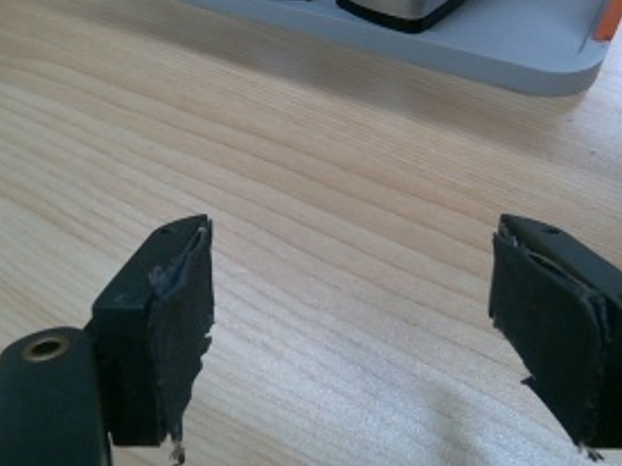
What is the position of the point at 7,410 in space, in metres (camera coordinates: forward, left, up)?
(0.054, 0.034, -0.020)

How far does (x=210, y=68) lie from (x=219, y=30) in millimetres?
33

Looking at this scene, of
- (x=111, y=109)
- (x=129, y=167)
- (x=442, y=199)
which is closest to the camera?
(x=442, y=199)

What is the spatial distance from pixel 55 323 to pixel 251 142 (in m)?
0.099

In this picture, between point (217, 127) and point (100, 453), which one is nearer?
point (100, 453)

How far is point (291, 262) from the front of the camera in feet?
0.547

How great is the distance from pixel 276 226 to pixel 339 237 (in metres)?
0.023

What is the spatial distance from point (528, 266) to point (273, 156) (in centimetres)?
12.8

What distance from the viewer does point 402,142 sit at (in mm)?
195

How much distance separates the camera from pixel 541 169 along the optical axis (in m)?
0.181

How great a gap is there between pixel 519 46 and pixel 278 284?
0.150m

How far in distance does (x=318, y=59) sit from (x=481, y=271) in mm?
131

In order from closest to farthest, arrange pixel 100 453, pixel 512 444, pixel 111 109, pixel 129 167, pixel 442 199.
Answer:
1. pixel 100 453
2. pixel 512 444
3. pixel 442 199
4. pixel 129 167
5. pixel 111 109

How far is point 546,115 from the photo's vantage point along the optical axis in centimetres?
19.7

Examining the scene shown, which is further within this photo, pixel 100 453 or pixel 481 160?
pixel 481 160

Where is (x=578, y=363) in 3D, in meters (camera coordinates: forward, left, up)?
(0.073, -0.040, -0.019)

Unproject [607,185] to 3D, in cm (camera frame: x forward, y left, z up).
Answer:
(17.4, -10.6, 1.7)

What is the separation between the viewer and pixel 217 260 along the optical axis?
0.557 ft

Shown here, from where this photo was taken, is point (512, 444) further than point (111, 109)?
No

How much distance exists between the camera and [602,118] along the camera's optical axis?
7.63 inches

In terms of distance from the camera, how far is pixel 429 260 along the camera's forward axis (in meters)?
0.163

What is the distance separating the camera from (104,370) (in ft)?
0.223

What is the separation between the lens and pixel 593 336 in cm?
6.9
